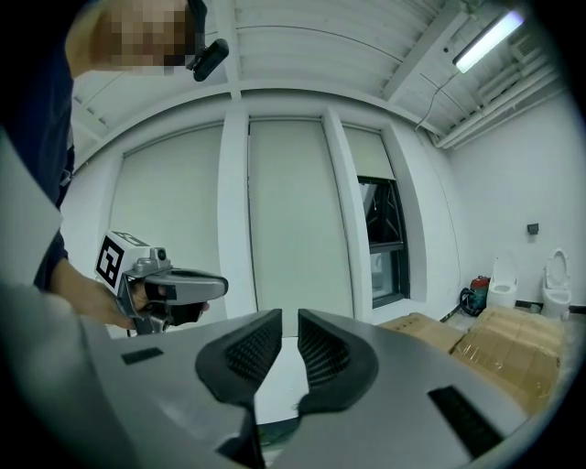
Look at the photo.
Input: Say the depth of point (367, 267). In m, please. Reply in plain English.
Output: The distance from the camera to point (367, 267) comes out to 0.955 m.
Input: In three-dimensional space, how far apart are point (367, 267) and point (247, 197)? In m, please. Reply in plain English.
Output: The vector from point (367, 267) to point (247, 197) has a length of 1.045 m.
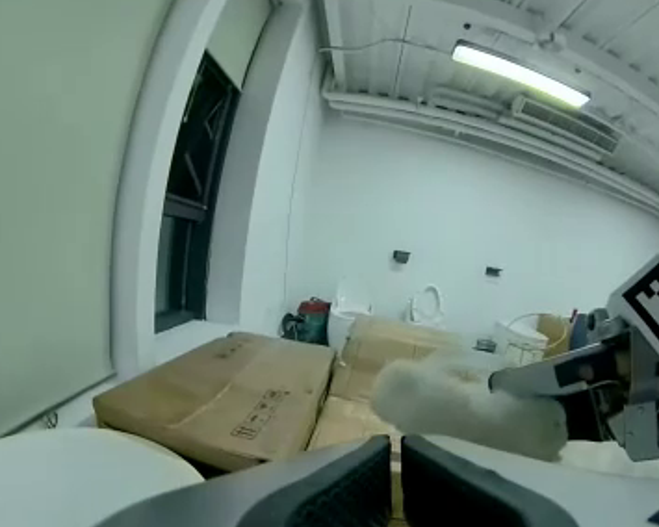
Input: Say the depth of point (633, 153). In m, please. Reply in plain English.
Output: The distance from the camera to point (633, 153) comes out to 1.975 m.
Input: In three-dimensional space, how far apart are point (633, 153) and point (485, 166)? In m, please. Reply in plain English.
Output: The vector from point (633, 153) to point (485, 166) has a length of 1.847 m.
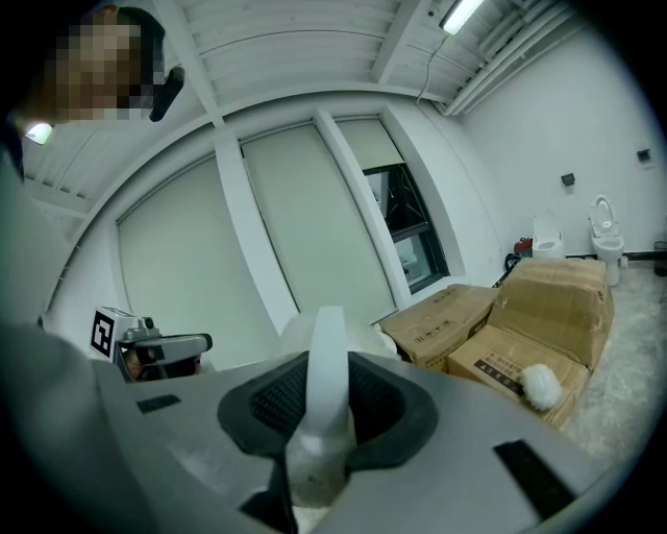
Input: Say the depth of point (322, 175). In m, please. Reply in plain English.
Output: The distance from the camera to point (322, 175) comes out to 1.238 m.
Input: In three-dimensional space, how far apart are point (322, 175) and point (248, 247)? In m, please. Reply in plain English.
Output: The vector from point (322, 175) to point (248, 247) has a length of 0.855 m.
